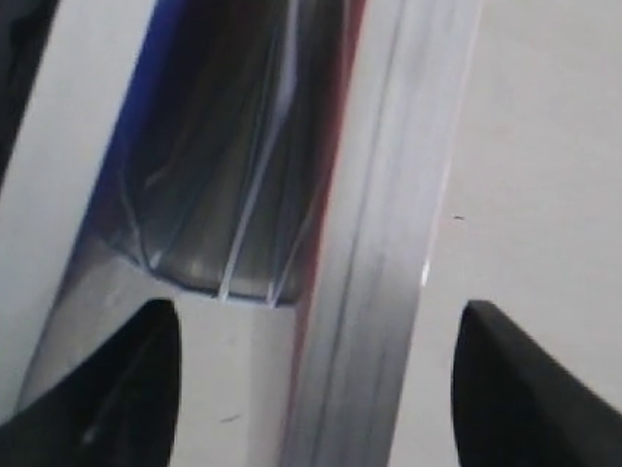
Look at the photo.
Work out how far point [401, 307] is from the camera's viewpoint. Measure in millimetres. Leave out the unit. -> 105
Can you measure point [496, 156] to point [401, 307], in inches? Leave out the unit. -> 8.9
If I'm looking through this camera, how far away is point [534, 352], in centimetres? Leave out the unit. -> 10.2
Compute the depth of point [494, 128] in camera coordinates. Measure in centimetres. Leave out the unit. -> 31.4
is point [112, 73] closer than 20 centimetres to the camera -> Yep
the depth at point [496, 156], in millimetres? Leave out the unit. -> 316
